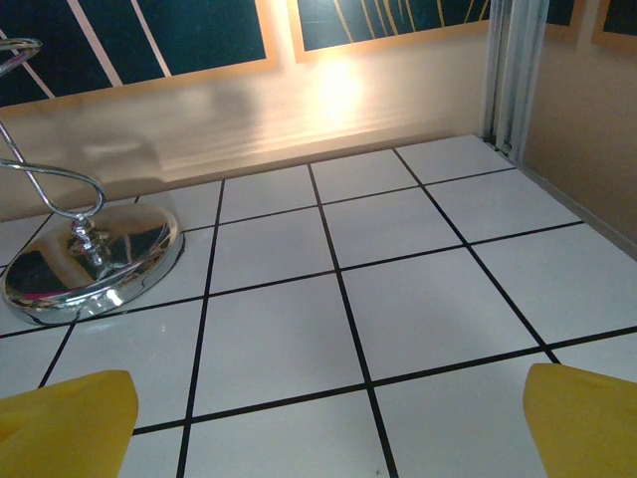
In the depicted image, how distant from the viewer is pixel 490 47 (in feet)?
1.47

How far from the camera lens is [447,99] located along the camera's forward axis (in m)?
0.47

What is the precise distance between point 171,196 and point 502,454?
0.39 metres

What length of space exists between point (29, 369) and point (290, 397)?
181 mm

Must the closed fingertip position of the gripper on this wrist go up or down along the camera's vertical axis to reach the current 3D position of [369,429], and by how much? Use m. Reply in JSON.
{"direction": "down", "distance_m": 0.059}

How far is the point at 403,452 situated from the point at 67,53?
0.47 metres

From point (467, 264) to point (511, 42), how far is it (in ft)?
0.95

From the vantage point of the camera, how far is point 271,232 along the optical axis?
0.35 meters

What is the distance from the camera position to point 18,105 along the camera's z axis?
42.0 centimetres

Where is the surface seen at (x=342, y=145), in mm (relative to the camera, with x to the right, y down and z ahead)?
(31, -121, 489)

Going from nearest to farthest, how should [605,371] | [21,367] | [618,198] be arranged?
[605,371] → [21,367] → [618,198]

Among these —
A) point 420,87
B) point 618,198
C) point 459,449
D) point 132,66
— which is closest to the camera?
point 459,449

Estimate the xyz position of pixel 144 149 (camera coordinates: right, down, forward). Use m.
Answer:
(-0.205, -0.111, 0.463)

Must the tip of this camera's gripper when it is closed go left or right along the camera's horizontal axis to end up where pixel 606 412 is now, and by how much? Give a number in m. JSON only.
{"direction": "right", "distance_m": 0.048}

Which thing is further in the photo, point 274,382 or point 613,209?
point 613,209

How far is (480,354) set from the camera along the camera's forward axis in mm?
223

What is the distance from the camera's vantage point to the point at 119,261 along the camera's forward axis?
0.31m

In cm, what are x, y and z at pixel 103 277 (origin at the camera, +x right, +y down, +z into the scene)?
(-16.4, 2.6, 29.8)

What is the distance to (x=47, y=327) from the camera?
290 mm

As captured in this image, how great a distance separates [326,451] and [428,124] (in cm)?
41.0

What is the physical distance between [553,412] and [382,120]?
1.443 feet

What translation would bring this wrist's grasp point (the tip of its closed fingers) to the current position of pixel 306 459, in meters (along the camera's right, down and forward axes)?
(-0.008, 0.070, 0.095)

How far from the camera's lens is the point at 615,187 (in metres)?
0.34

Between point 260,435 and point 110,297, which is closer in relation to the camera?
point 260,435

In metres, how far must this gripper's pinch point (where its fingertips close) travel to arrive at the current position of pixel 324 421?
0.12

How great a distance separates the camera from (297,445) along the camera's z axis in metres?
0.19
